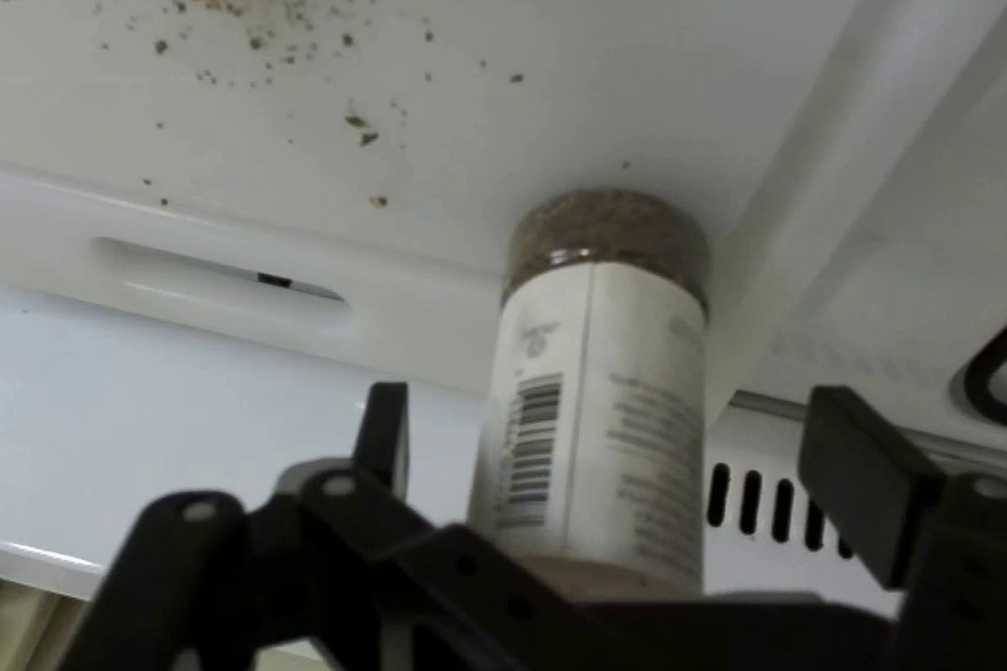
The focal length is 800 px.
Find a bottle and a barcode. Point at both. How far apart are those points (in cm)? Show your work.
Bottle: pixel (591, 464), depth: about 13.6 cm
Barcode: pixel (532, 420), depth: about 14.3 cm
Offset in the image plane: about 1.1 cm
Depth offset = 14.3 - 13.6 = 0.7 cm
Straight-line distance = sqrt(offset in the image plane^2 + depth offset^2) = sqrt(1.1^2 + 0.7^2) = 1.3 cm
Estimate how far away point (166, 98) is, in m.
0.171
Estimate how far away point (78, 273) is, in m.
0.235
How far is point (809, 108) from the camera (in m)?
0.144
